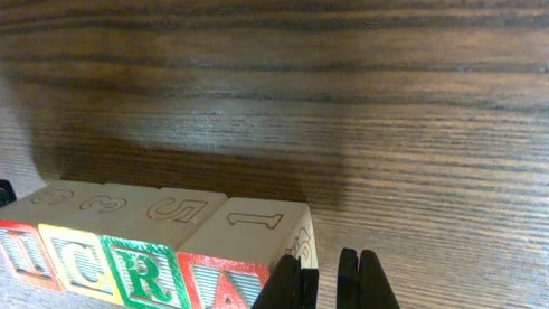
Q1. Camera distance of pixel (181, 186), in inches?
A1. 5.5 in

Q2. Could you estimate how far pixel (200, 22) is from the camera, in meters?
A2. 0.108 m

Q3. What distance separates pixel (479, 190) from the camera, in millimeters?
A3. 93 mm

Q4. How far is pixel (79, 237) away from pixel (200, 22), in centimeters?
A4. 8.0 cm

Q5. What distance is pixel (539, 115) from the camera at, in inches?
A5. 3.1 in

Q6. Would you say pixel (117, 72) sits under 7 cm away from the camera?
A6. no

